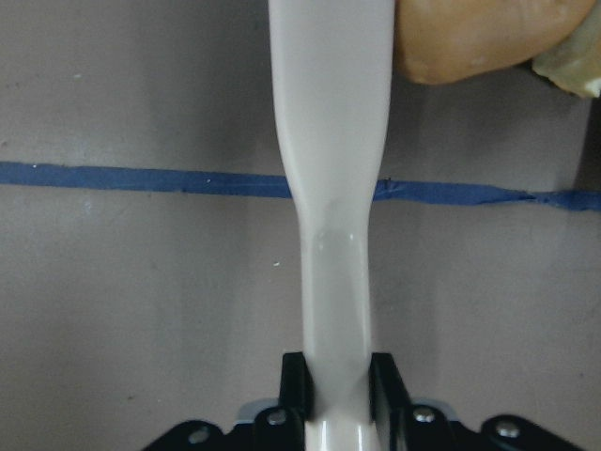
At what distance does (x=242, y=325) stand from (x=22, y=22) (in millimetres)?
166

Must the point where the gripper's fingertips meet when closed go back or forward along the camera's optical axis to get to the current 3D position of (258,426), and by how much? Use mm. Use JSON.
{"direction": "back", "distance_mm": 50}

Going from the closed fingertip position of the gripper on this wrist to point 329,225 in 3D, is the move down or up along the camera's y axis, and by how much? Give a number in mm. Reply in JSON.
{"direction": "up", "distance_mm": 58}

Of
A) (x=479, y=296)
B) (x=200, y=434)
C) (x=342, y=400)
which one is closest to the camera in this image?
(x=200, y=434)

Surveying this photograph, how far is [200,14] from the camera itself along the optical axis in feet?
0.610

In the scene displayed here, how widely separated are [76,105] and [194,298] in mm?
102

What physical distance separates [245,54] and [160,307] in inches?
4.87

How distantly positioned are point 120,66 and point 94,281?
0.099 m

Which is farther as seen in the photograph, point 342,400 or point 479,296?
point 479,296

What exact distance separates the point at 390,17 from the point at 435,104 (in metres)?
0.065

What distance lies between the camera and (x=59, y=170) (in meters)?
0.197

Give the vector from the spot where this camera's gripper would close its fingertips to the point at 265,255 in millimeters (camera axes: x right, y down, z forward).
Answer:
(-30, -44, 46)

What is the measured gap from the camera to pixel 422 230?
0.206 metres

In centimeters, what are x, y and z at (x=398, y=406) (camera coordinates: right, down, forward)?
(2.6, 5.0, 12.1)

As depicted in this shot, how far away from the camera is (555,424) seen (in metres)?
0.227

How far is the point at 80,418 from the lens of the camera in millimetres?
220

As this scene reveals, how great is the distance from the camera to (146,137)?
0.195m

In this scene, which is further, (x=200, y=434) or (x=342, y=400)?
(x=342, y=400)

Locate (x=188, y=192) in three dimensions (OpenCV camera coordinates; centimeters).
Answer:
(-5.3, -1.6, 20.0)

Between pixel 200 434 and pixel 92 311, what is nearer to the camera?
pixel 200 434

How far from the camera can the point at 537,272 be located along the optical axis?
0.693 ft

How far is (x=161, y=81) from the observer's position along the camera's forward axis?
0.191 meters

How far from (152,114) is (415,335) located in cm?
16.2

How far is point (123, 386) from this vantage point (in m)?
0.217

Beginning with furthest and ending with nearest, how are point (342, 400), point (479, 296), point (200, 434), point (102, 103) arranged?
point (479, 296) > point (102, 103) > point (342, 400) > point (200, 434)

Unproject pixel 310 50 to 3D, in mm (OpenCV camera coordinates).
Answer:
(2, -55, 136)

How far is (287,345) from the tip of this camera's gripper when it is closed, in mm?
58
